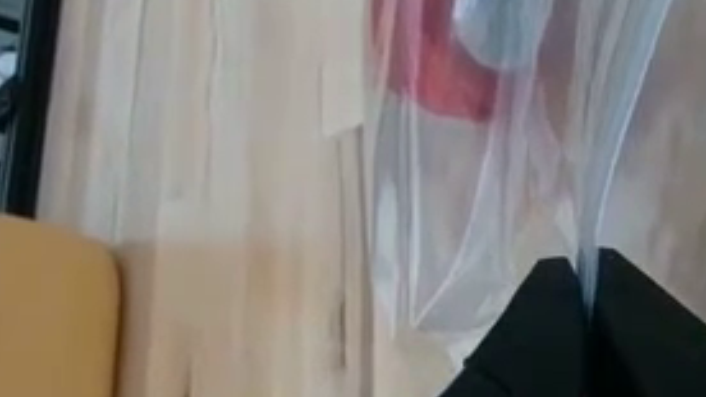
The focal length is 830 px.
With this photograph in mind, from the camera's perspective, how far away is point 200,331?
0.417 m

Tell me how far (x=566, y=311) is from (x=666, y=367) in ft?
0.051

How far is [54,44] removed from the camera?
2.176ft

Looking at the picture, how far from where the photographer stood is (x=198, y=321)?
421mm

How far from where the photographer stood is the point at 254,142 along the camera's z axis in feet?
1.344

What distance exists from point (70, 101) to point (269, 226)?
0.290 meters

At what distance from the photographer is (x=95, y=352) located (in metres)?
0.469

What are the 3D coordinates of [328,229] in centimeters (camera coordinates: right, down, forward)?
(-0.8, 1.2, 35.1)

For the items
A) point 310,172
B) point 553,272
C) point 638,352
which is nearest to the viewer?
point 638,352

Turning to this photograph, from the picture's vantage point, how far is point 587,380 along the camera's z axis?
8.3 cm

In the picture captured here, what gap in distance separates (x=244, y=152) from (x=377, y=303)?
131mm

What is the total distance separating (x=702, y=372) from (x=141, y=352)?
0.420 meters

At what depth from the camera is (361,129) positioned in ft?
1.131

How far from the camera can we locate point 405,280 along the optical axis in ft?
0.974

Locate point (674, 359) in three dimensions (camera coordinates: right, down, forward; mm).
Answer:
(29, 15, 72)

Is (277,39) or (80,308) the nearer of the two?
(277,39)

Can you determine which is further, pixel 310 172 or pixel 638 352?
pixel 310 172
